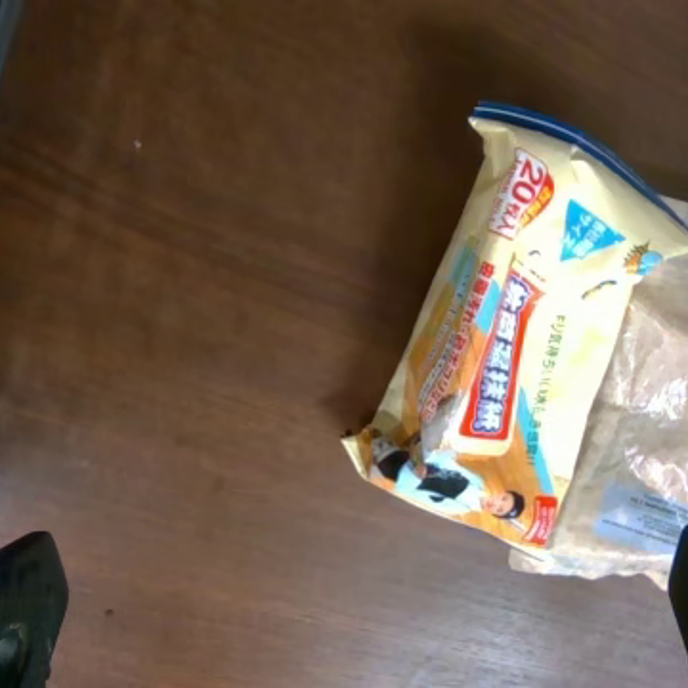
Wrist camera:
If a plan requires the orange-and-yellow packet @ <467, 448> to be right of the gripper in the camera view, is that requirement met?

yes

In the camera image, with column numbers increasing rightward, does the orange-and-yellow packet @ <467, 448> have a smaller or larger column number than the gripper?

larger

